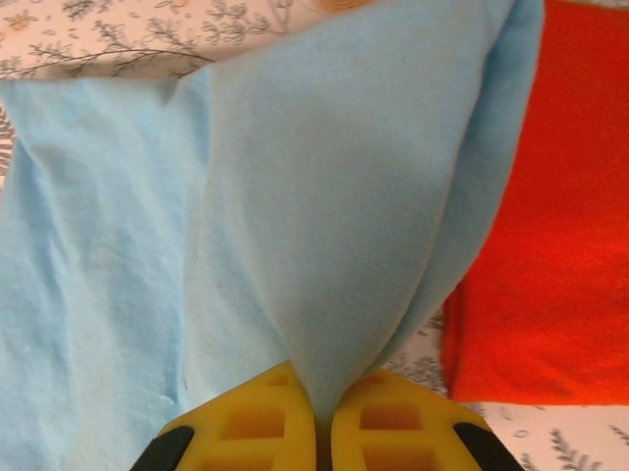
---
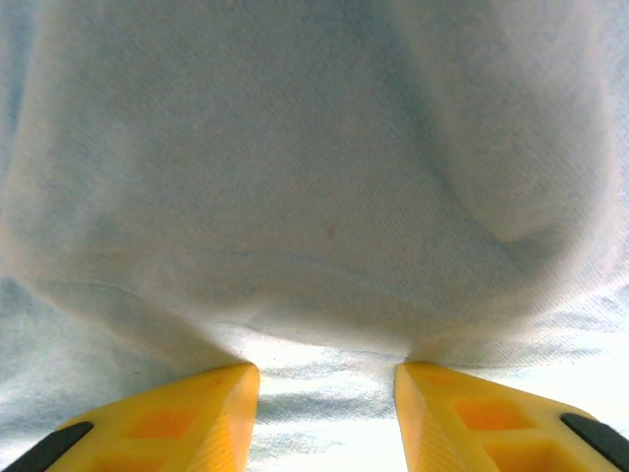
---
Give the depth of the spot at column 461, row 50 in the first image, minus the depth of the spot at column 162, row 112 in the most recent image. 8.3 centimetres
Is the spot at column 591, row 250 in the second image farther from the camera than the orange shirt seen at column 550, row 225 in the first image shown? No
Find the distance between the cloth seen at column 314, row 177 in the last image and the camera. 6.3 centimetres
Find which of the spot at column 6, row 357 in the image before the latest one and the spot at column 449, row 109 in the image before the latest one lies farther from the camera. The spot at column 6, row 357 in the image before the latest one
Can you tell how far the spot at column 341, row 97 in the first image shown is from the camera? 14.7 centimetres
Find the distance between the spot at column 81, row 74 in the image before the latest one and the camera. 22.1 centimetres
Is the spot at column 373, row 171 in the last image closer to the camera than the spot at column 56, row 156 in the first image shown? Yes
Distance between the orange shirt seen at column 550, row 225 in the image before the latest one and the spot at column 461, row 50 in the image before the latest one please 9.9 centimetres
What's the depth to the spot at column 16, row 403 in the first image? 20.1 centimetres
